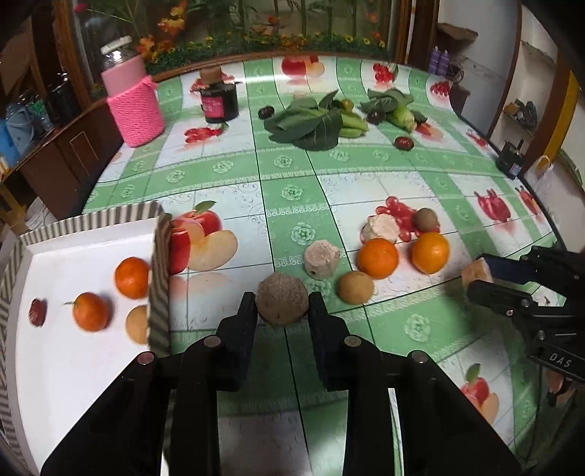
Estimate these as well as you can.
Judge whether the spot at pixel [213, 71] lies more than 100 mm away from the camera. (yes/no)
Yes.
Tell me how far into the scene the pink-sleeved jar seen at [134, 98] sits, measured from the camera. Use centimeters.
Approx. 22.1 cm.
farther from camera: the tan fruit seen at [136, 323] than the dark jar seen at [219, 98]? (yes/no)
No.
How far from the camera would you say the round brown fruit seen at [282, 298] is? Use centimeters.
Approx. 10.8 cm.
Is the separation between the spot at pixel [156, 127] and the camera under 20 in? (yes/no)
Yes.
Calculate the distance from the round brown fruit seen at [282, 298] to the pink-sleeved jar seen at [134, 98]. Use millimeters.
Approx. 331 mm.
